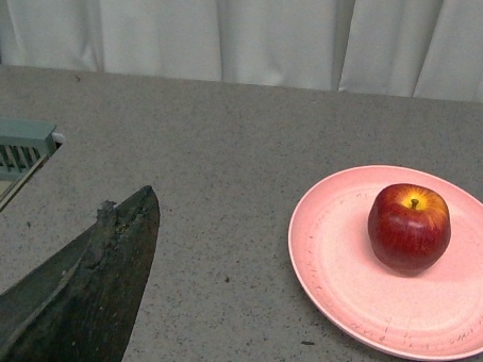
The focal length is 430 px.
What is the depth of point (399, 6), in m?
0.636
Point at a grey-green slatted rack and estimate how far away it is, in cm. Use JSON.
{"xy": [0, 149], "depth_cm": 59.6}
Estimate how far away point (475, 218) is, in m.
0.461
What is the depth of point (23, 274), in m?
0.402
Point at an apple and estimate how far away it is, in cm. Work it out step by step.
Location: (410, 228)
Edges: (409, 183), (409, 275)
Size in pixels = 275 - 183 = 92 px
Physical size: about 8.5 cm
Depth = focal length * physical size / size in pixels = 430 * 8.5 / 92 = 39.7 cm
